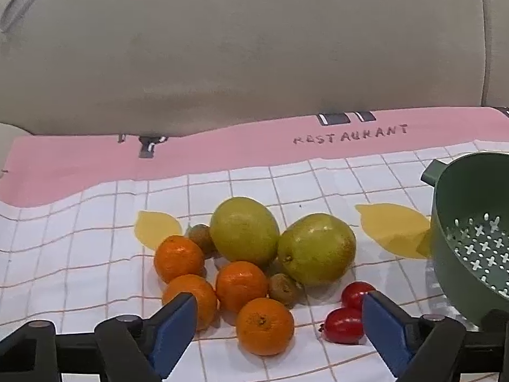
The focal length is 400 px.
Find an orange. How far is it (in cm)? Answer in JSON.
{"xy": [266, 324], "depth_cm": 28.6}
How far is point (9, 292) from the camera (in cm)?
35.8
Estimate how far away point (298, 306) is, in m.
0.338
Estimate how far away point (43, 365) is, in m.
0.070
